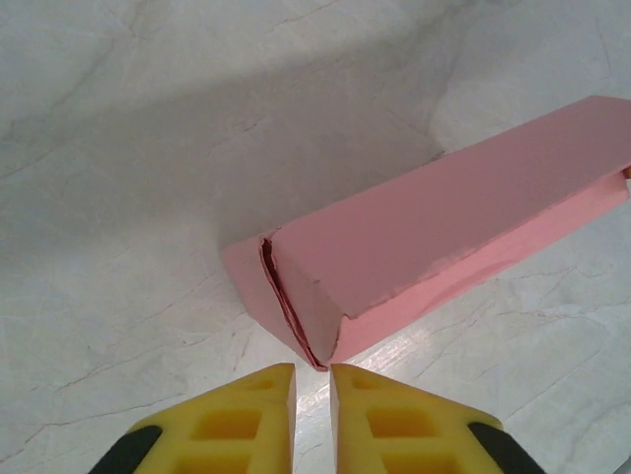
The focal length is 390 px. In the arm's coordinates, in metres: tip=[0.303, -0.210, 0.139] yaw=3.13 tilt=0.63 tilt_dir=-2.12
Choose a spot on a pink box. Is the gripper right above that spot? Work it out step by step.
Pink box: pixel (333, 280)
Where the gripper would land: (232, 323)
Offset right in the picture: about 0.003 m
Offset up in the picture: about 0.025 m
Picture right, in the arm's axes = (cos(yaw), sin(yaw)) = (cos(3.13), sin(3.13)) = (-1.000, 0.012)
Picture up, in the arm's axes = (-sin(yaw), cos(yaw)) = (-0.012, -1.000)
Move = offset right * picture right + offset up * picture up = 0.003 * (-1.000, 0.012) + 0.025 * (-0.012, -1.000) = (-0.003, -0.025) m
Goal = tip + move = (0.303, -0.210) + (-0.003, -0.025) = (0.300, -0.235) m
Distance to move = sqrt((-0.003)^2 + (-0.025)^2) = 0.025 m
Lined up (within 0.02 m)? 0.025 >= 0.02, so no
